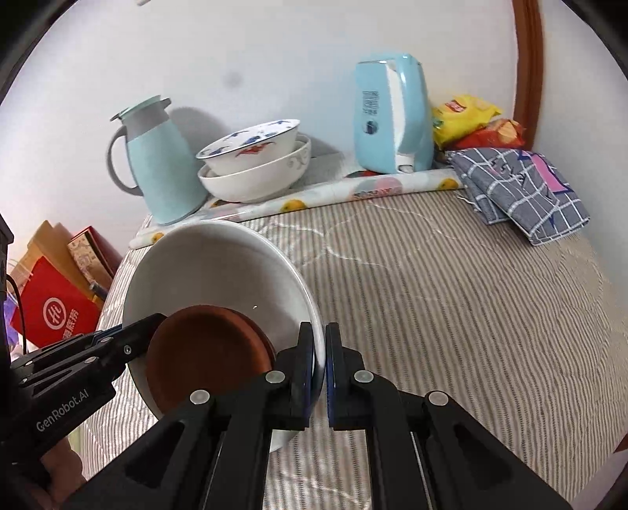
Question: I want to know how far the spot at column 137, row 399 is from the spot at column 150, row 177. [cm]
Answer: around 34.7 centimetres

Question: Quick sanity check: the spot at column 154, row 399 more than 20 centimetres out from the camera? (yes/no)
Answer: no

Question: Calculate the distance from the spot at column 154, row 399 to the spot at column 358, row 346. [cm]
Answer: around 17.5 centimetres

Question: In the actual world, the spot at column 472, row 334 is how far from the spot at column 266, row 81 in cm?
Answer: around 50.9 centimetres

Question: From where the camera stands, is the spot at column 358, row 346 or the spot at column 266, row 81 closer?
Answer: the spot at column 358, row 346

Question: Tell me how far into the scene the spot at column 137, row 399 sits, measured from the camera. [cm]
Answer: around 19.4 centimetres

